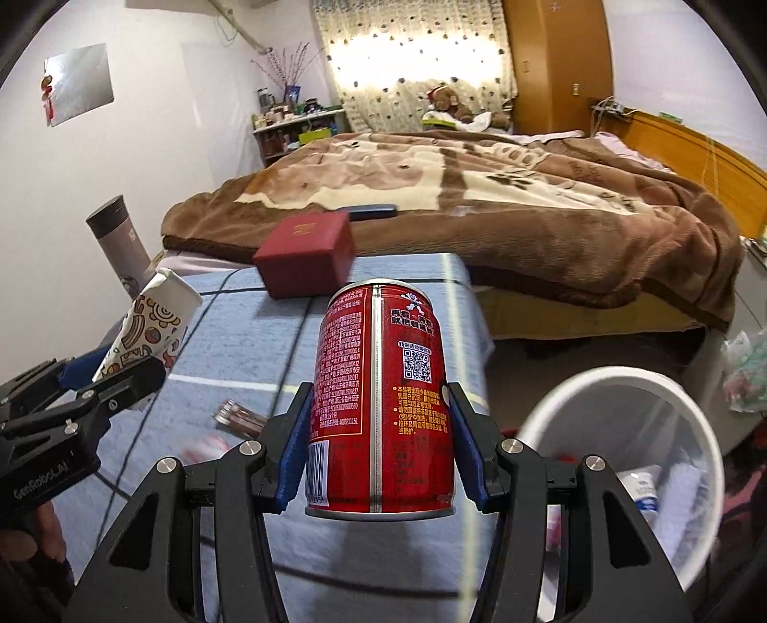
Input: Does the width of the red drink can @ (379,408) exceed 0.1m? Yes or no?
Output: No
Input: The red drink can @ (379,408) is how far from the camera in metres?
Output: 0.081m
Input: The paper cup @ (154,331) is how far from the red drink can @ (379,408) in metres?
Output: 0.124m
